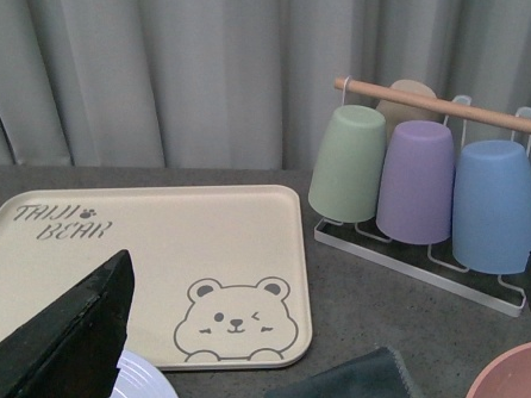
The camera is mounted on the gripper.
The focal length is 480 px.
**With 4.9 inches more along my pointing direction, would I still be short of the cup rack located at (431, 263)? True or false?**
True.

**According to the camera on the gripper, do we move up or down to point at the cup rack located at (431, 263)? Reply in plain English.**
Go down to aim at the cup rack located at (431, 263).

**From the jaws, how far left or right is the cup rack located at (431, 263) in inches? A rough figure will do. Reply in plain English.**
Maybe 6 inches to the right.

